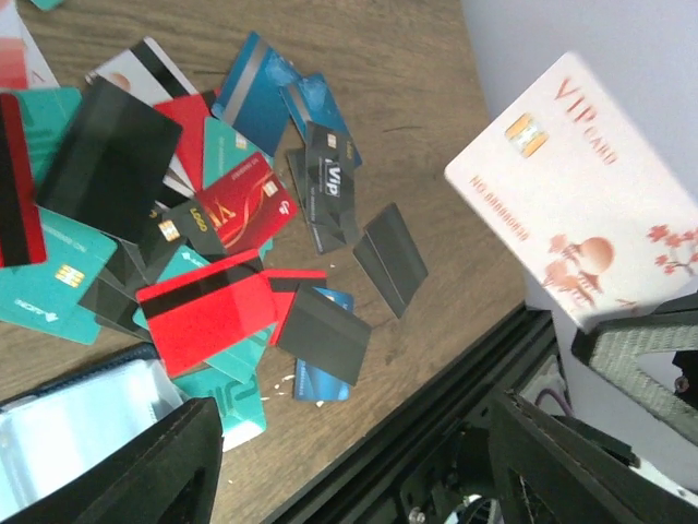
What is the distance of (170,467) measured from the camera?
7.0 cm

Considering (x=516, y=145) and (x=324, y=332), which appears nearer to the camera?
(x=516, y=145)

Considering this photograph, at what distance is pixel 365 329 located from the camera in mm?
371

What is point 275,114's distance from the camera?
327 millimetres

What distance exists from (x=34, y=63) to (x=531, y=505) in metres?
0.286

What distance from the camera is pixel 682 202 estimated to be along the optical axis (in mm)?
134

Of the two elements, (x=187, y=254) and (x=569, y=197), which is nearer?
(x=569, y=197)

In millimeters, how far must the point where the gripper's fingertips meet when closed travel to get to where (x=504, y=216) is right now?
83

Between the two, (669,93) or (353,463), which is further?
(669,93)

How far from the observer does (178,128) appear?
0.269m

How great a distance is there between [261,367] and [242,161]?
14.5 centimetres

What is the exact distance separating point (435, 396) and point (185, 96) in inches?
13.67

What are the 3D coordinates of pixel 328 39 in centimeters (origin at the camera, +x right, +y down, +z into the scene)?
(-2.2, -20.1, 37.8)

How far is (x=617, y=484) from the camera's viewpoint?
0.056 meters

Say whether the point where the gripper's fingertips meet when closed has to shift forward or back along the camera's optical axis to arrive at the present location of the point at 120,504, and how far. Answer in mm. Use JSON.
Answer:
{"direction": "back", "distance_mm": 39}

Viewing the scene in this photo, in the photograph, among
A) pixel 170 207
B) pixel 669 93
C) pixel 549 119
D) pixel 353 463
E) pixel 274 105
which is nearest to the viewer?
pixel 549 119

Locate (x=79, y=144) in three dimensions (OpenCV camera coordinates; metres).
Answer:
(-0.148, -0.065, 0.228)

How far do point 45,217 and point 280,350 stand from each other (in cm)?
16.5

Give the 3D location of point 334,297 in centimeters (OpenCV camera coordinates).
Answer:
(-1.6, 2.6, 34.7)

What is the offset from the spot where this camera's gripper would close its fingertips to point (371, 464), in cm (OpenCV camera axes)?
(1.5, 13.7, 27.2)

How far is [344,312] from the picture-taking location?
1.157 feet

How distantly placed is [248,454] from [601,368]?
227 millimetres

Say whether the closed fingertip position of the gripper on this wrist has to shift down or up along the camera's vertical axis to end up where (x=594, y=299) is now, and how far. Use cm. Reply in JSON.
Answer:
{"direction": "up", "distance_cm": 2.3}

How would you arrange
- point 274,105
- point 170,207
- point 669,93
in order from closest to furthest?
1. point 170,207
2. point 274,105
3. point 669,93

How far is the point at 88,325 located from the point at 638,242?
9.90 inches

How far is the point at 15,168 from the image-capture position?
0.208 m

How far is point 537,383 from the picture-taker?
594 millimetres
